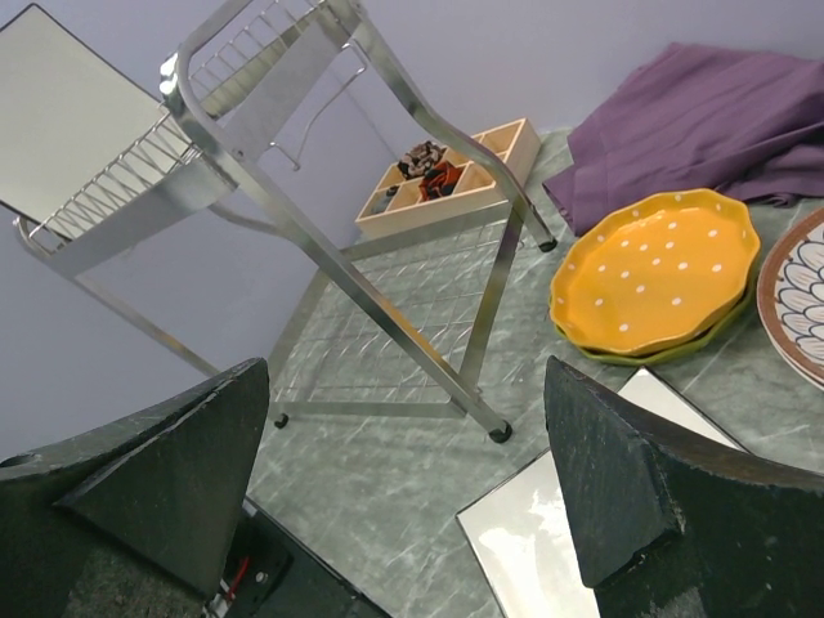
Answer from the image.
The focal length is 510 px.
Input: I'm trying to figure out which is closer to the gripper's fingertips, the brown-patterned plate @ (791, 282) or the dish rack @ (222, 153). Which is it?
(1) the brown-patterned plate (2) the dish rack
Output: 2
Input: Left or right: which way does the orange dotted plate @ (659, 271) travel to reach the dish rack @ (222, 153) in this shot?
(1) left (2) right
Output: 1
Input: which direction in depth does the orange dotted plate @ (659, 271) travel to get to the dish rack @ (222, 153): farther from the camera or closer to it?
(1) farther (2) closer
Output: 2
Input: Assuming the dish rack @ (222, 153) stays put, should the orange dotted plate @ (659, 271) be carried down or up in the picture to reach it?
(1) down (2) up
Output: 2
